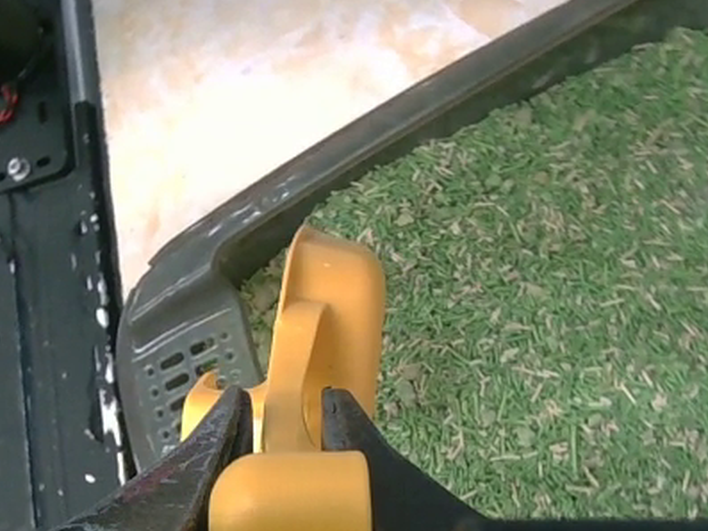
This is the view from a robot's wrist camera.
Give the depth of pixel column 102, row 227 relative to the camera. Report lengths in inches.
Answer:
It's roughly 17 in from the lens.
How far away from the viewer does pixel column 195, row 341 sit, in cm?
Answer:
Roughly 31 cm from the viewpoint.
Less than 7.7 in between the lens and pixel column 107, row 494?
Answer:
yes
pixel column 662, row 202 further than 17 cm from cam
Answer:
yes
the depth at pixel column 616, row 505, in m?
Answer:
I'd say 0.29 m.
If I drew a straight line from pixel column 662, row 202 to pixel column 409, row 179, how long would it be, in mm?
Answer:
It comes to 117 mm.
